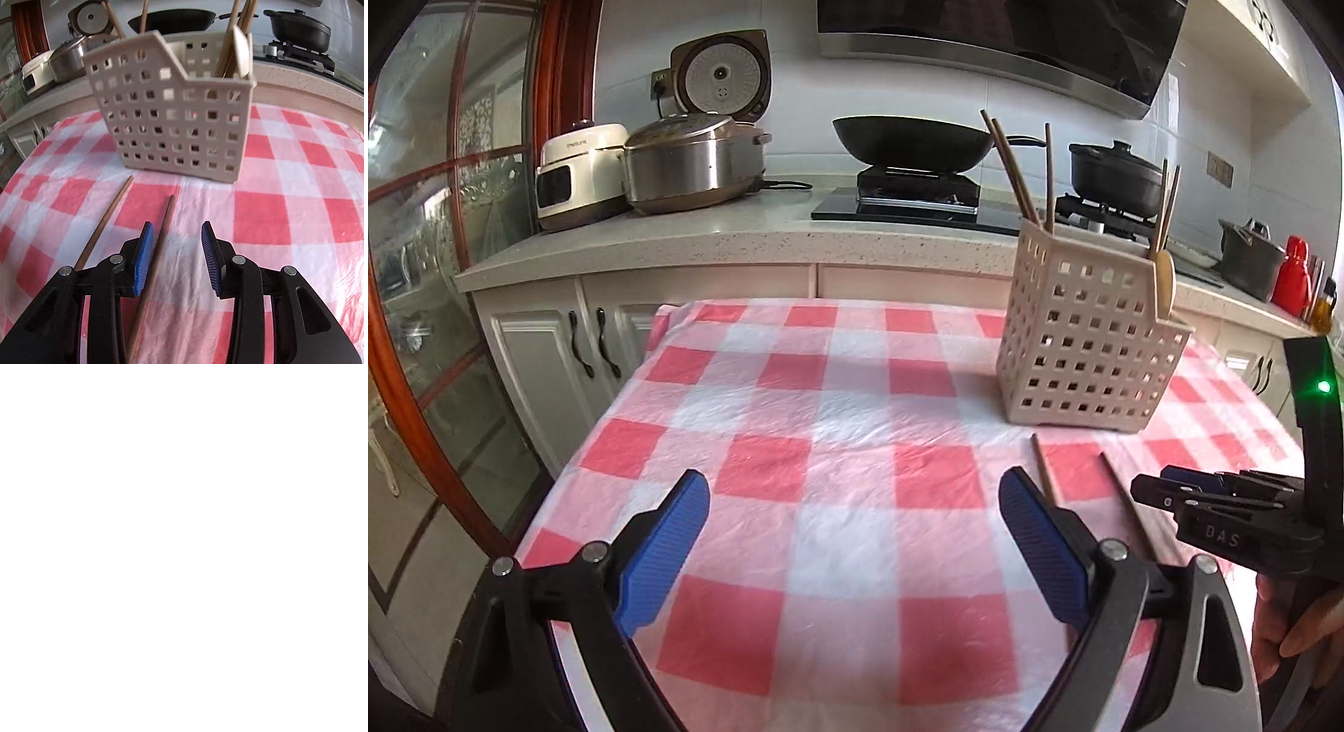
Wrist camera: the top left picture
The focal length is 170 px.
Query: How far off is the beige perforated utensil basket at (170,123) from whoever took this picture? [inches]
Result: 5.7in or so.
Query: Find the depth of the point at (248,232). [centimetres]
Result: Close to 14.1cm.
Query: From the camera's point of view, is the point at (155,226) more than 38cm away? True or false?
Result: false
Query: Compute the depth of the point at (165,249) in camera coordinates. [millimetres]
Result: Roughly 138mm.
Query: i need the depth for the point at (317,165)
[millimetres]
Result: Roughly 186mm.
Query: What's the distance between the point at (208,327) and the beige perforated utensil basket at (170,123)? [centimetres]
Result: Best guess: 16.8cm.
